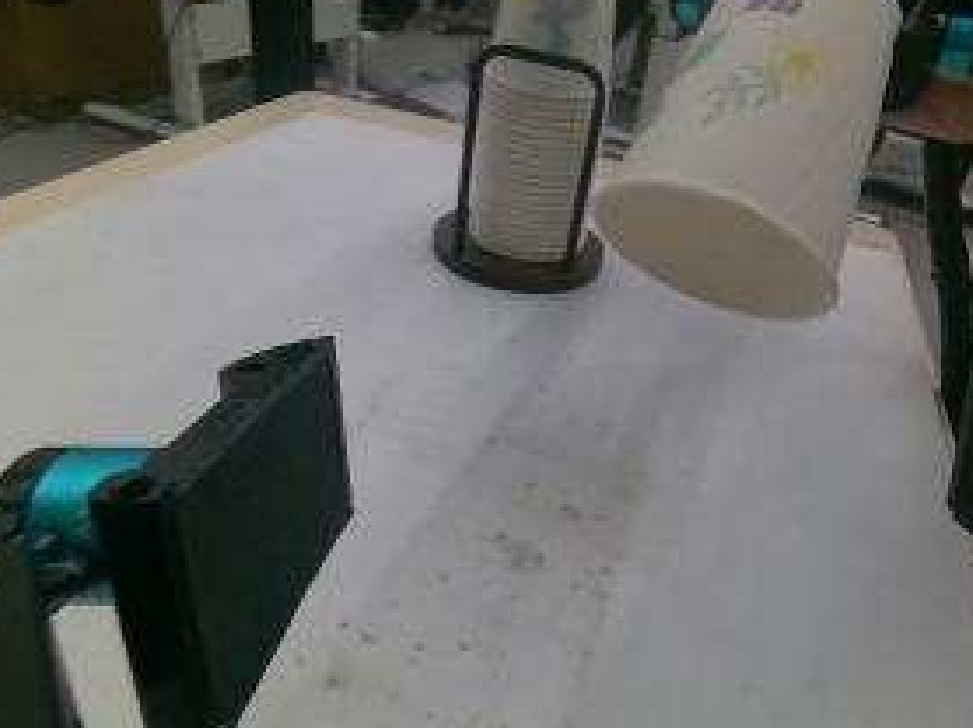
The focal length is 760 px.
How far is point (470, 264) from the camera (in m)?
0.437
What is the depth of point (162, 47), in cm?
218.9
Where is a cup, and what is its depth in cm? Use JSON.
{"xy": [750, 124], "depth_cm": 17.8}
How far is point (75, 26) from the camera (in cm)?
198.3
